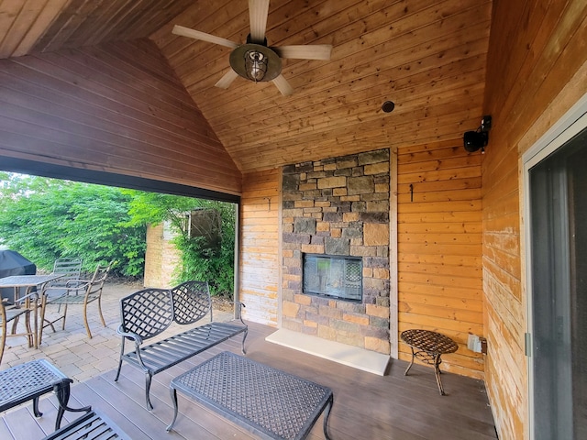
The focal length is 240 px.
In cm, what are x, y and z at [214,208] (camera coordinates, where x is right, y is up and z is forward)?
(-174, 25, 520)

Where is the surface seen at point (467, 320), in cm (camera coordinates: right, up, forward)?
(186, -107, 254)

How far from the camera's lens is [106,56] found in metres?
2.45

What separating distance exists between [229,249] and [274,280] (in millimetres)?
1451

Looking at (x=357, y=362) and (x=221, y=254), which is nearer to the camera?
(x=357, y=362)

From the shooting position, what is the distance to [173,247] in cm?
559

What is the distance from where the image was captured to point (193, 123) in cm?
332

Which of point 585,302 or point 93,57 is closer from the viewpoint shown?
point 585,302

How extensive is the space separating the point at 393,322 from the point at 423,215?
4.41 ft

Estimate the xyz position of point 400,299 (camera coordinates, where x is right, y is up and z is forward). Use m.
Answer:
(1.30, -0.97, 2.90)

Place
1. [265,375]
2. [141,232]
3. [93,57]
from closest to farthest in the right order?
1. [265,375]
2. [93,57]
3. [141,232]

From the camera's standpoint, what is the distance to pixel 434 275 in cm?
271

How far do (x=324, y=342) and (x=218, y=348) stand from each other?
4.66 ft

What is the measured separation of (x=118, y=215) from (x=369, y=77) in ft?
22.7

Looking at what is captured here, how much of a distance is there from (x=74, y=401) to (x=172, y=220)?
140 inches

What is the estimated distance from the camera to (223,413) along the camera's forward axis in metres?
1.55

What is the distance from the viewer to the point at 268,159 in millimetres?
3865

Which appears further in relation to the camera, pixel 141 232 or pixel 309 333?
pixel 141 232

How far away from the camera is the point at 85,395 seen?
2193 mm

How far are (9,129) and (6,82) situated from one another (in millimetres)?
364

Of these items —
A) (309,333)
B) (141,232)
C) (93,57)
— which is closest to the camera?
(93,57)

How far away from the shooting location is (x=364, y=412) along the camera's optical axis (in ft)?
6.74

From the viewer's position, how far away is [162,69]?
114 inches
